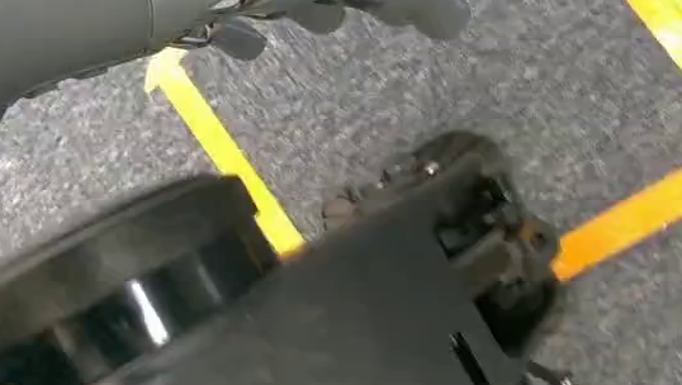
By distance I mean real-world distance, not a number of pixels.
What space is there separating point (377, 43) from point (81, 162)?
1.011 feet

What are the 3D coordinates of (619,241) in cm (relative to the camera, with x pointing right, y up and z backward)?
(20.8, -3.6, -41.3)

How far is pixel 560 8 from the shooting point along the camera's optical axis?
392mm

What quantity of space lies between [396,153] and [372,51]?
8.5 centimetres

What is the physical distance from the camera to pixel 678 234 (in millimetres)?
402

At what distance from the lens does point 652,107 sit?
0.390 metres

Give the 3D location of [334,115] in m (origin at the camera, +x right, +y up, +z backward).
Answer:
(-0.006, 0.064, -0.450)

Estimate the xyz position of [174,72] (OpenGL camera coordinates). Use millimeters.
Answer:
(-149, 107, -477)

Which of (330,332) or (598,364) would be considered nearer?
(330,332)

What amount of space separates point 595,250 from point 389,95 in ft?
0.645

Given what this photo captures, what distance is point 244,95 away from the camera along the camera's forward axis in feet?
1.526

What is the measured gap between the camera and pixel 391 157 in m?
0.445

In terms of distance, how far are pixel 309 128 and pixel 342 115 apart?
3.1cm

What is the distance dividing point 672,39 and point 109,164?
18.87 inches

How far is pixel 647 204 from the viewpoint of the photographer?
1.325 ft

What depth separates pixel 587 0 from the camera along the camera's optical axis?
38.6 cm

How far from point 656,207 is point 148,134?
0.423 m

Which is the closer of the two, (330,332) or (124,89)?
(330,332)

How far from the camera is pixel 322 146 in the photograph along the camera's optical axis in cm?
45.7

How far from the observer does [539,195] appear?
421 millimetres

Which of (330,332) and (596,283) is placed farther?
(596,283)
